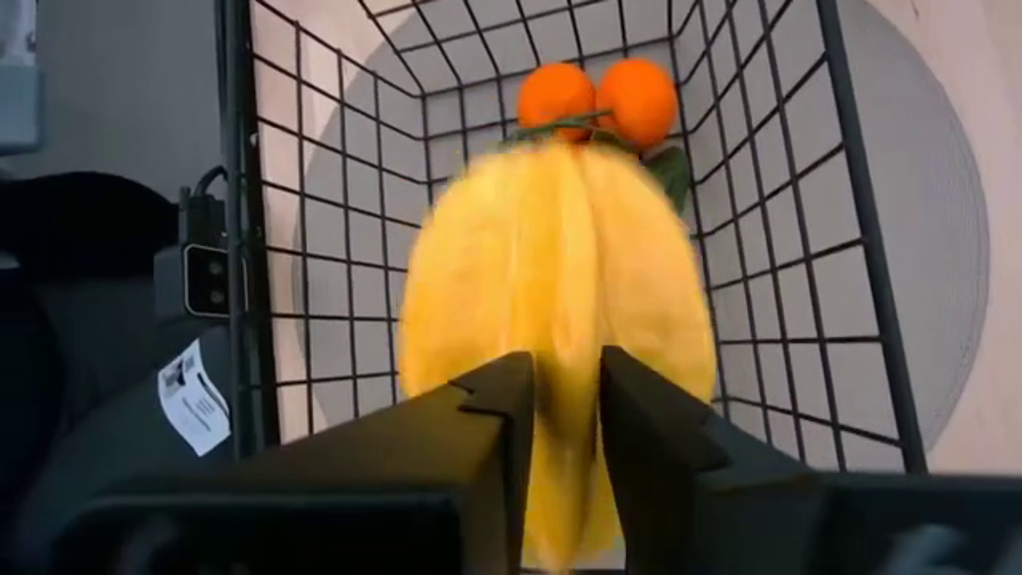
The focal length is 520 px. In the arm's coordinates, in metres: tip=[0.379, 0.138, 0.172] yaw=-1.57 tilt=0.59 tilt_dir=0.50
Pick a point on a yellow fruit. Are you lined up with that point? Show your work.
Yellow fruit: pixel (554, 360)
Spot straight below the gripper: (561, 375)
Error right in the picture ~ 0.001 m
Error up in the picture ~ 0.004 m
Picture right, in the arm's axes = (cos(yaw), sin(yaw)) = (cos(-1.57), sin(-1.57)) = (0.001, -1.000)
Picture up, in the arm's axes = (-sin(yaw), cos(yaw)) = (1.000, 0.001)
Move = error right * picture right + error up * picture up = 0.001 * (0.001, -1.000) + 0.004 * (1.000, 0.001) = (0.004, -0.001) m
Goal = tip + move = (0.379, 0.138) + (0.004, -0.001) = (0.383, 0.137) m
Distance to move = sqrt(0.004**2 + (-0.001)**2) = 0.004 m
Lined up (within 0.02 m)? 0.004 < 0.02, so yes
